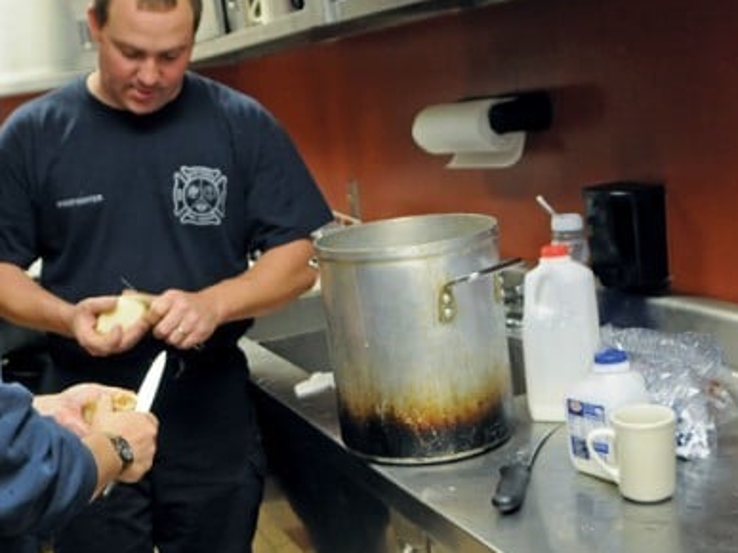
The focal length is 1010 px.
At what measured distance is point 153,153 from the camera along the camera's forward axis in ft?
6.52

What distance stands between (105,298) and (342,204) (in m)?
1.53

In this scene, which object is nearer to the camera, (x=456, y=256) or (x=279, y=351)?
(x=456, y=256)

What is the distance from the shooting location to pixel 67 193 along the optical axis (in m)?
1.95

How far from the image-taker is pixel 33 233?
6.55 ft

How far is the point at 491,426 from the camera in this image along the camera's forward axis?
1.53 meters

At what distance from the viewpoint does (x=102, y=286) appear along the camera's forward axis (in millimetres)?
1972

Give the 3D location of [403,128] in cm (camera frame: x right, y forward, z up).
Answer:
(9, 281, 41)

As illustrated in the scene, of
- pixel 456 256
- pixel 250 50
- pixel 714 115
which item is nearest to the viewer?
pixel 456 256

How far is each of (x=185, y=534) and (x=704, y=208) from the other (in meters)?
1.15

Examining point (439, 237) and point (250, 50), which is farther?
point (250, 50)

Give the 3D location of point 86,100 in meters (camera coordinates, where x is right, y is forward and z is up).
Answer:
(-0.57, 2.01, 0.35)

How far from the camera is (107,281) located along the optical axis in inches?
77.6

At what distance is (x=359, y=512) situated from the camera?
1.66 metres

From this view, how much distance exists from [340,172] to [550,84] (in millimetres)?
1218

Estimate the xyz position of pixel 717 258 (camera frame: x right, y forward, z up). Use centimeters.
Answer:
(60, 179, 3)

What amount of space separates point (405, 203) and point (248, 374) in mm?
889

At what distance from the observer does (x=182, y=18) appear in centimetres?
190

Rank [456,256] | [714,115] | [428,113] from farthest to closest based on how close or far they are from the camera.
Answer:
[428,113], [714,115], [456,256]

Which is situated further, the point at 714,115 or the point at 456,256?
the point at 714,115

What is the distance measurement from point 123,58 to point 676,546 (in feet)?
4.28

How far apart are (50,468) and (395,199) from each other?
1855 mm

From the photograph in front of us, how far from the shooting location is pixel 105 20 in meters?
1.90
